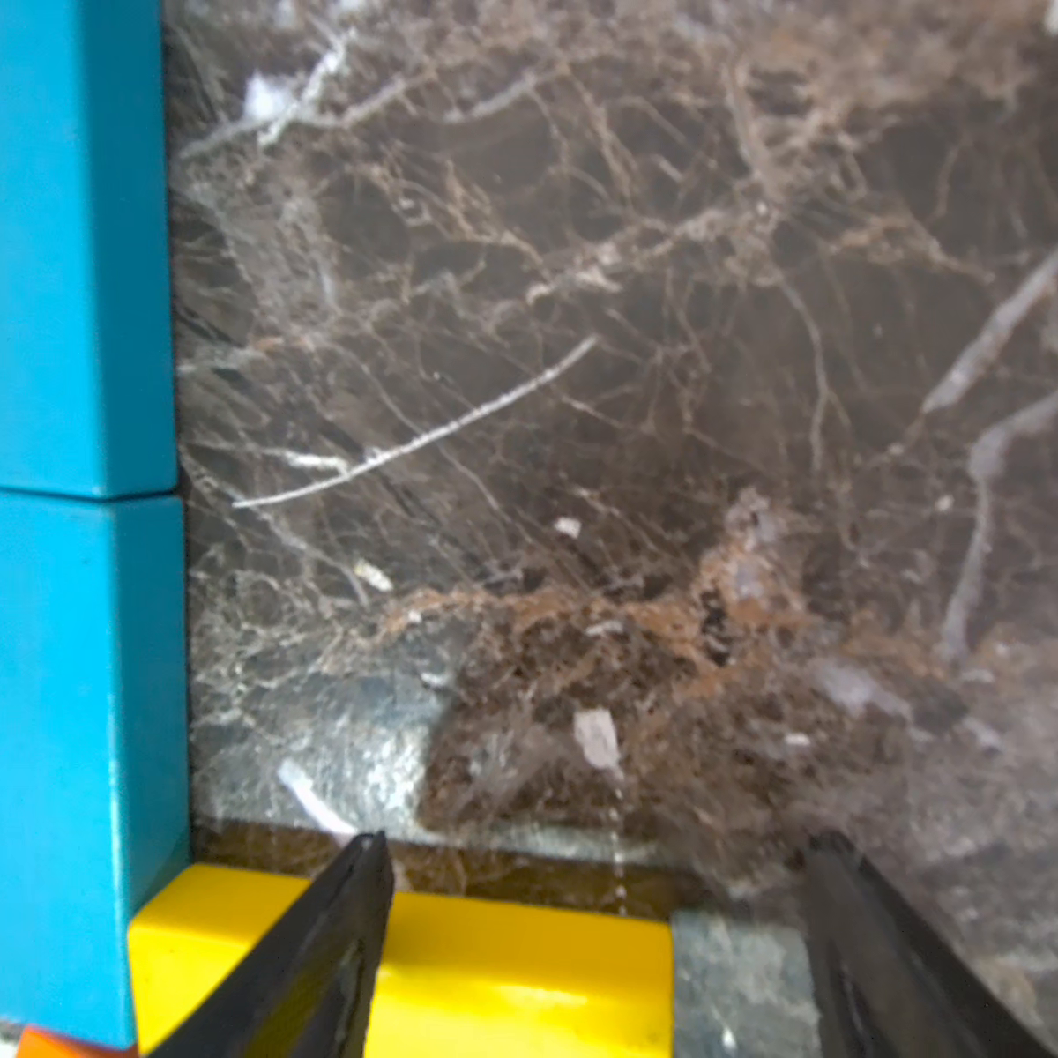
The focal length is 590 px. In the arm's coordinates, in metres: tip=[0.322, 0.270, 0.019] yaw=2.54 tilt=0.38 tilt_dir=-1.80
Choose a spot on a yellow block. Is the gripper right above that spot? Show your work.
Yellow block: at (487, 971)
Going straight down, the gripper lands at: (602, 844)
Offset right in the picture ≈ -0.015 m
Offset up in the picture ≈ -0.010 m
Picture right, in the arm's axes = (cos(yaw), sin(yaw)) = (cos(2.54), sin(2.54)) = (-0.824, 0.566)
Picture up, in the arm's axes = (-sin(yaw), cos(yaw)) = (-0.566, -0.824)
Move = offset right × picture right + offset up × picture up = -0.015 × (-0.824, 0.566) + (-0.010) × (-0.566, -0.824) = (0.018, 0.000) m
Goal = tip + move = (0.322, 0.270) + (0.018, 0.000) = (0.340, 0.270) m
Distance to move = √(0.018² + 0.000²) = 0.018 m
Lined up (within 0.02 m)? 0.018 < 0.02, so yes
